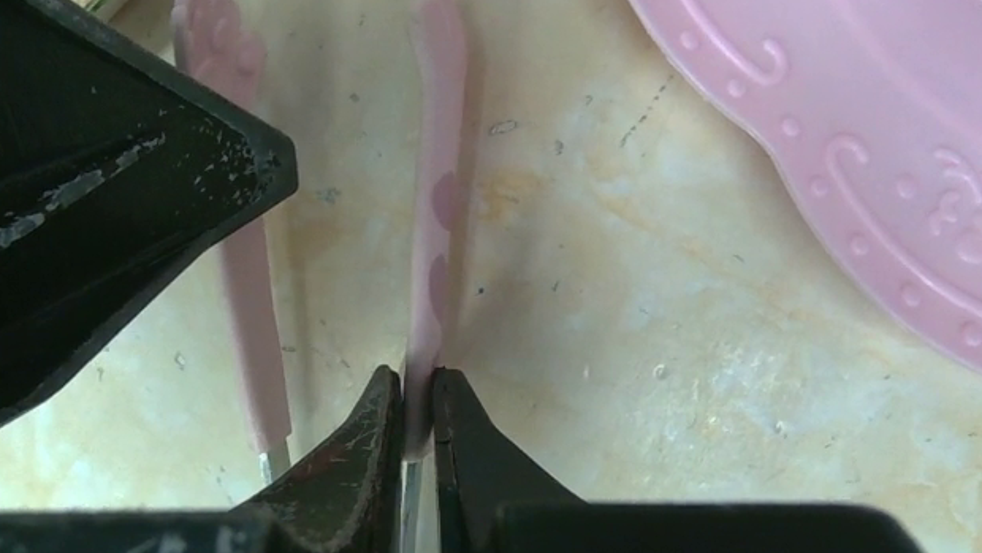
> How much more must the gripper move forward for its fingers to be level with the thin pink-sleeved rod located at (437, 24)?
Around 0.061m forward.
> Does the ray from the fingers go within 0.035m of the thin pink-sleeved rod located at (437, 24)?
No.
